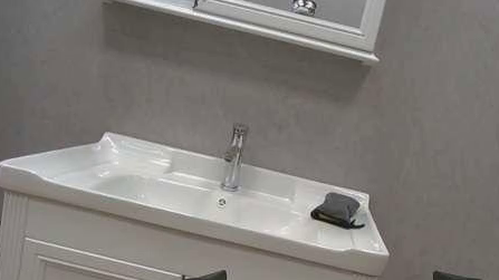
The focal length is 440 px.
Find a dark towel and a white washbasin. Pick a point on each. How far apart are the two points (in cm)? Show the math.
Dark towel: at (338, 209), depth ≈ 117.9 cm
White washbasin: at (127, 176), depth ≈ 115.2 cm
Gap in the image plane ≈ 56.7 cm
Depth gap = 117.9 − 115.2 = 2.7 cm
Total distance = √(gap in the image plane² + depth gap²) = √(56.7² + 2.7²) = 56.8 cm
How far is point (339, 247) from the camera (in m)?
0.873
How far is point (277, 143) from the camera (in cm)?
130.4
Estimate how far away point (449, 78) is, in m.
1.254
